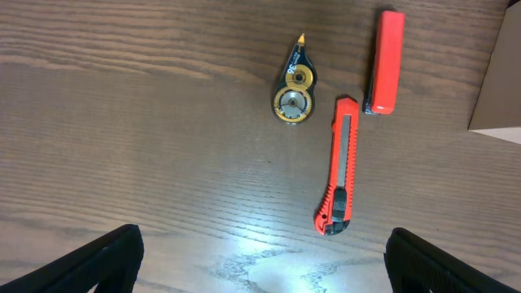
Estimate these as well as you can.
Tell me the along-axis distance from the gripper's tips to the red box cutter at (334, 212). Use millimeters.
Around 152 mm

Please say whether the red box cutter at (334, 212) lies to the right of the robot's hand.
Yes

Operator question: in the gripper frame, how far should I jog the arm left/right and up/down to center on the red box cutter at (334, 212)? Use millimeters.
77 mm right, 115 mm down

